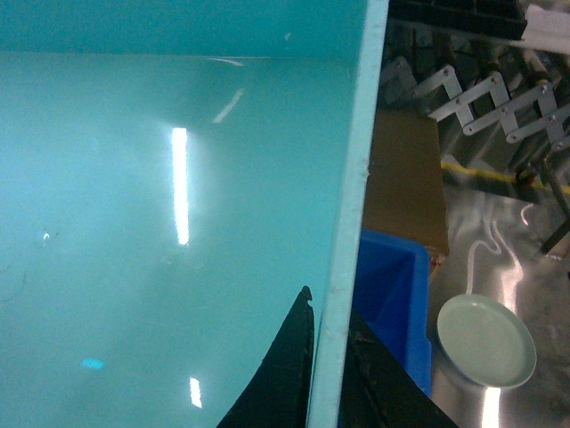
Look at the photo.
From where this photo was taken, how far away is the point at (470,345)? ~71.4 cm
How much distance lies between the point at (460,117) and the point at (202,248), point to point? ~99.3 cm
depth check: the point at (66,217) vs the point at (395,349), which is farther the point at (395,349)
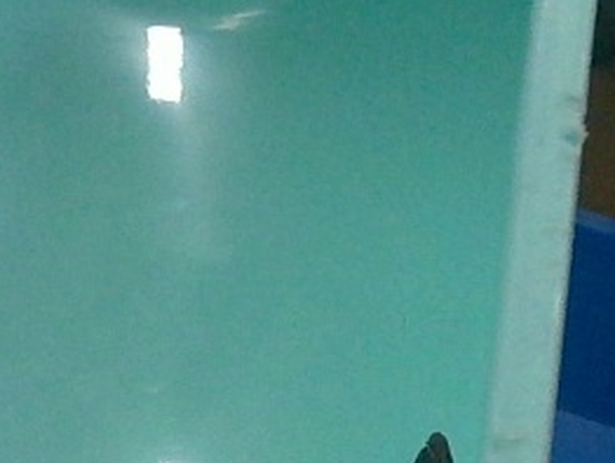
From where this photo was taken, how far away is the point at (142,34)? ~17.7 cm
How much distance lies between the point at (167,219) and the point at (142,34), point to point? ~3.5 cm
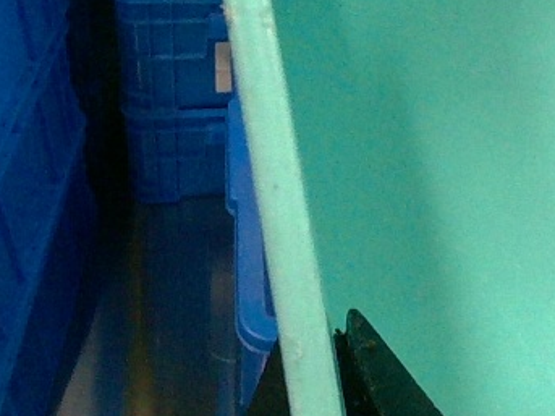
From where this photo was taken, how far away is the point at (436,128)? ~15.9 cm
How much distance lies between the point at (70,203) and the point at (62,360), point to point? ~18.1 cm
